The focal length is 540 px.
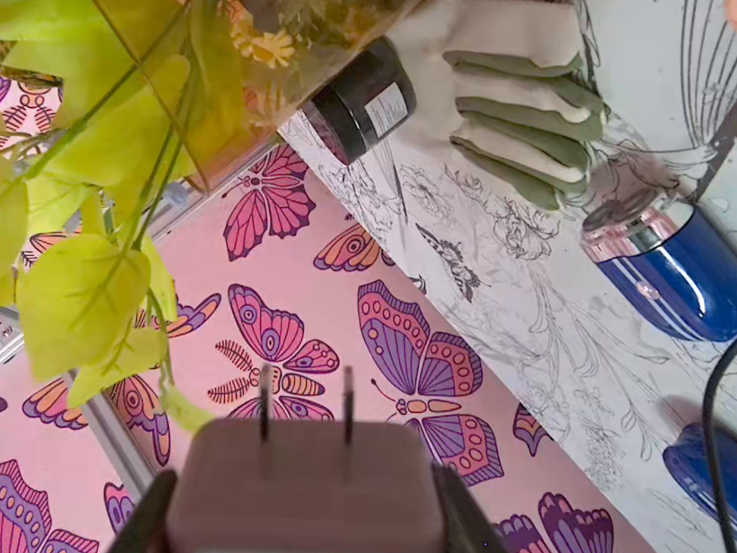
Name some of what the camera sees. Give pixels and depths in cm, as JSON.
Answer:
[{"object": "pink adapter", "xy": [304, 522], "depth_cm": 7.8}]

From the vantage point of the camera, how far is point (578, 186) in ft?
0.976

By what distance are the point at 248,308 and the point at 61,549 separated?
34.2 centimetres

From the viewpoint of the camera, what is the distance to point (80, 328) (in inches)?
6.59

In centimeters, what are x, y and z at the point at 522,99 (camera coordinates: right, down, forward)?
(7.8, -8.7, 28.1)

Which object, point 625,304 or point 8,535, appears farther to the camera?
point 8,535

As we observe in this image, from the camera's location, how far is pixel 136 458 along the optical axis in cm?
65.7

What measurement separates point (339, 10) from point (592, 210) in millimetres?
165

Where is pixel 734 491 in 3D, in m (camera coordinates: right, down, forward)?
(0.205, 0.109, 0.355)

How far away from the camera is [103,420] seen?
659 mm

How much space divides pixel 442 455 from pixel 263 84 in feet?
1.908

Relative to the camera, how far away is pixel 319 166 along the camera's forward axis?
65.3cm

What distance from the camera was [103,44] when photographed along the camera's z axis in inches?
7.81

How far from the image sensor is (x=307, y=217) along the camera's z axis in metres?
0.774

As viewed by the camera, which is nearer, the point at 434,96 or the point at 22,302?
the point at 22,302

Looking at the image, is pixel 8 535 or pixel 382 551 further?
pixel 8 535

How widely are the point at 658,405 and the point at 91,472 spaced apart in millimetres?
619

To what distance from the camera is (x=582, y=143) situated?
28.9cm
